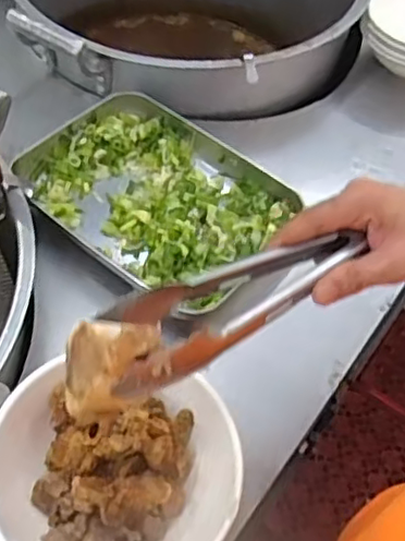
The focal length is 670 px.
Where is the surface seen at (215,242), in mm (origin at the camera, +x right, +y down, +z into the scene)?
(12, -28, 668)

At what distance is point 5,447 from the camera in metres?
0.500

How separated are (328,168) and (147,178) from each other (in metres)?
0.212

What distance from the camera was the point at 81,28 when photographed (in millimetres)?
1128

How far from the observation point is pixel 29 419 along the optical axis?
0.510 m

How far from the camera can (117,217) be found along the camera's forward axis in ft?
2.190

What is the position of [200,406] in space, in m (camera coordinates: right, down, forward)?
(-0.002, 0.106, 0.536)

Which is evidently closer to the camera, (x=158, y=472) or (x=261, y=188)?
(x=158, y=472)

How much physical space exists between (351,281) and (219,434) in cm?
17.2

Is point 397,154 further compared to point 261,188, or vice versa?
point 397,154

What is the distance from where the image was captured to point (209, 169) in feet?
2.340

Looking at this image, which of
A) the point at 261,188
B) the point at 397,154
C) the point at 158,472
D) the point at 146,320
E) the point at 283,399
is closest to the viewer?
the point at 146,320

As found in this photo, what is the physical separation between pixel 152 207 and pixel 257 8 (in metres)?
0.564

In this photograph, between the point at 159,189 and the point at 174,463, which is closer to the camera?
the point at 174,463

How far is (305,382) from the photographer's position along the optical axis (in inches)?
24.20

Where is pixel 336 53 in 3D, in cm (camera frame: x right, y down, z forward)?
(16.1, -25.9, 79.8)

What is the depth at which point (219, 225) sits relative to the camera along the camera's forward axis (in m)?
0.673

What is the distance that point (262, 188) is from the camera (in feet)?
2.282

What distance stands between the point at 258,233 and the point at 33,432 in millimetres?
278

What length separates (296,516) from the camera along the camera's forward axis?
1.393 meters

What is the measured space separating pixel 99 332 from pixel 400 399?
130.3 cm

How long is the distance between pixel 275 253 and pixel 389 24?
46.9cm

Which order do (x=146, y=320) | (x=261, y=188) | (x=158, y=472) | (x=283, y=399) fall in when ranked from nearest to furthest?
(x=146, y=320) → (x=158, y=472) → (x=283, y=399) → (x=261, y=188)
